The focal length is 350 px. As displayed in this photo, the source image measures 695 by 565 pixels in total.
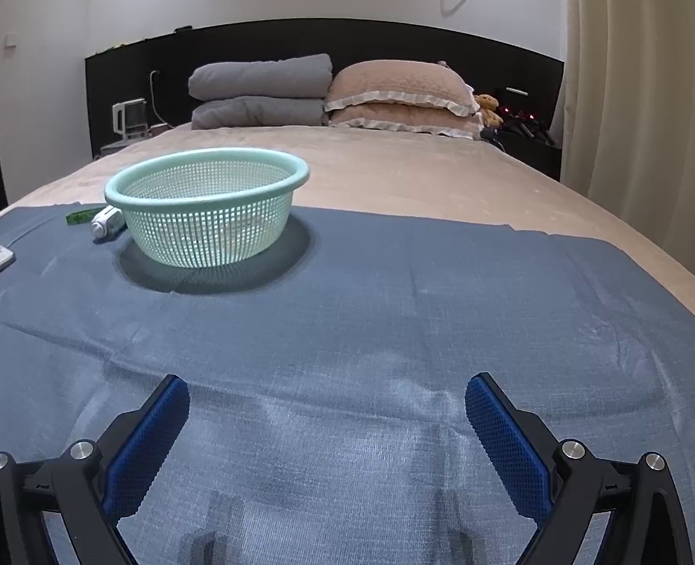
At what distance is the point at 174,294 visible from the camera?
255mm

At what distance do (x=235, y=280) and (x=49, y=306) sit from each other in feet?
0.595

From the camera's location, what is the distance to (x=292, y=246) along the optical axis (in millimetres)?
341

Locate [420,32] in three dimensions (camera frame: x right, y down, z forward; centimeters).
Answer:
(40.9, -129.9, 142.5)

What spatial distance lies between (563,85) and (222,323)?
212.9 cm

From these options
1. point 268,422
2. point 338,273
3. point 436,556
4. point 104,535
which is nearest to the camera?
point 104,535

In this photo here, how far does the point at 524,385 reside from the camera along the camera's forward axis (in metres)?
0.195

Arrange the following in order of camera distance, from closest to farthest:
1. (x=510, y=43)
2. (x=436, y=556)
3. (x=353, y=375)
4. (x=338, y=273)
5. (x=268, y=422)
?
(x=436, y=556)
(x=268, y=422)
(x=353, y=375)
(x=338, y=273)
(x=510, y=43)

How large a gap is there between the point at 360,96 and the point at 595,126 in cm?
107.8

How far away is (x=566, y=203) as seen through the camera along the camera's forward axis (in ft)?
1.991

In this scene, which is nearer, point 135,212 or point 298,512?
point 298,512

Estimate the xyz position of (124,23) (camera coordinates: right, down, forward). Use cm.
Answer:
(-134.7, -163.1, 134.5)

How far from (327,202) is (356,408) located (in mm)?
331

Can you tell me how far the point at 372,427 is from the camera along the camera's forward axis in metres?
0.169

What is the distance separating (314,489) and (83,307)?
0.772 ft

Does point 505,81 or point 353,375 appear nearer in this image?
point 353,375

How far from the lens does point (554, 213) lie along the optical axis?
52.3 centimetres

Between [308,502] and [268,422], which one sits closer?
[308,502]

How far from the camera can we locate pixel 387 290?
0.287 m

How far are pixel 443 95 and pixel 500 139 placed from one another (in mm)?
377

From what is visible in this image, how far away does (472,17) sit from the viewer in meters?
1.395

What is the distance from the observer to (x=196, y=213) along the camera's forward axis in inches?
9.56

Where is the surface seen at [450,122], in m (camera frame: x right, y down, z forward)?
(0.451, -0.678, 1.314)
